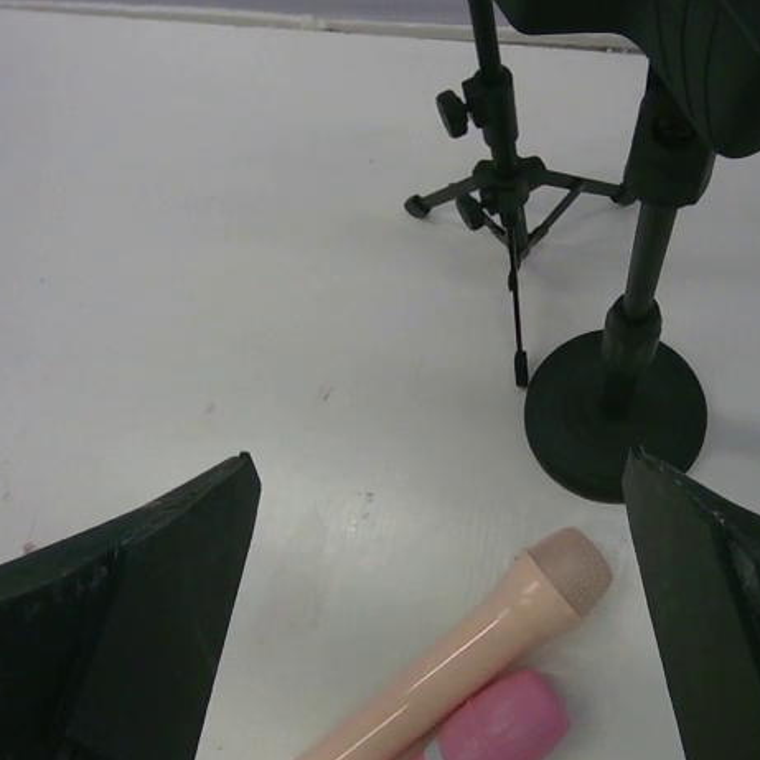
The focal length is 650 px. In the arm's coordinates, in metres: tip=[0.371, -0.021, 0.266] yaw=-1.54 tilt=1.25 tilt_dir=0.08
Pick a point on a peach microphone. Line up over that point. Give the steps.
Peach microphone: at (558, 577)
Going straight down, the gripper lands at: (514, 567)
Error right in the picture: about 0.024 m
Error up in the picture: about -0.007 m
Picture right, in the arm's axes = (cos(yaw), sin(yaw)) = (cos(-1.54), sin(-1.54)) = (0.031, -1.000)
Picture up, in the arm's axes = (-sin(yaw), cos(yaw)) = (1.000, 0.031)
Move = error right * picture right + error up * picture up = 0.024 * (0.031, -1.000) + (-0.007) * (1.000, 0.031) = (-0.006, -0.024) m
Goal = tip + move = (0.371, -0.021) + (-0.006, -0.024) = (0.365, -0.045) m
Distance to move = sqrt((-0.006)^2 + (-0.024)^2) = 0.025 m
Lined up to begin with (within 0.02 m)? 0.025 >= 0.02, so no
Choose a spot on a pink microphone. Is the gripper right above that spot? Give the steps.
Pink microphone: at (515, 722)
Going straight down, the gripper lands at: (514, 567)
Error right in the picture: about -0.001 m
Error up in the picture: about -0.075 m
Picture right, in the arm's axes = (cos(yaw), sin(yaw)) = (cos(-1.54), sin(-1.54)) = (0.031, -1.000)
Picture up, in the arm's axes = (-sin(yaw), cos(yaw)) = (1.000, 0.031)
Move = error right * picture right + error up * picture up = -0.001 * (0.031, -1.000) + (-0.075) * (1.000, 0.031) = (-0.075, -0.001) m
Goal = tip + move = (0.371, -0.021) + (-0.075, -0.001) = (0.296, -0.022) m
Distance to move = sqrt((-0.075)^2 + (-0.001)^2) = 0.075 m
Lined up (within 0.02 m)? 0.075 >= 0.02, so no
